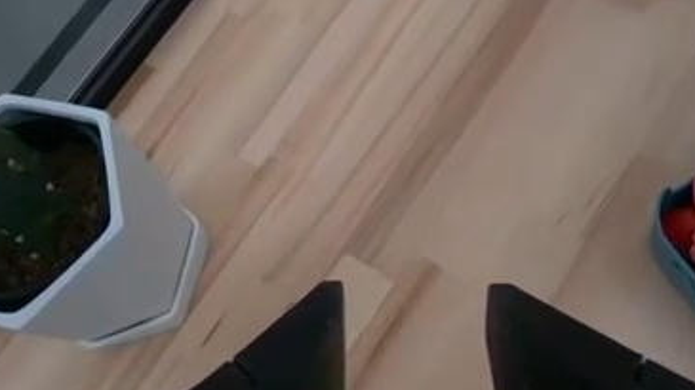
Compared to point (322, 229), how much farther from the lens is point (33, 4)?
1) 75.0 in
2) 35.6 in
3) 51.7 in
3) 51.7 in
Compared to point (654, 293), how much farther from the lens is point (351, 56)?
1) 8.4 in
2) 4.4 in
2) 4.4 in
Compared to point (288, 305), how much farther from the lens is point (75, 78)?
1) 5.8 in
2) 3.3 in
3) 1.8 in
2) 3.3 in
